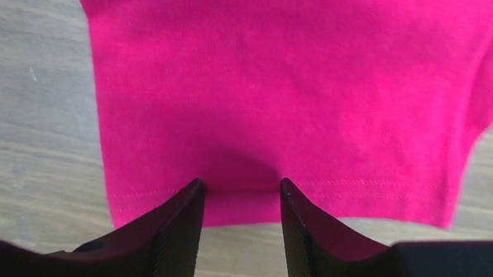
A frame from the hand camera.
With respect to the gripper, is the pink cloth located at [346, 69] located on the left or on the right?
Easy: right.
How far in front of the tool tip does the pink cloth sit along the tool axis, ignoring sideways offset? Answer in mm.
Roughly 32 millimetres.
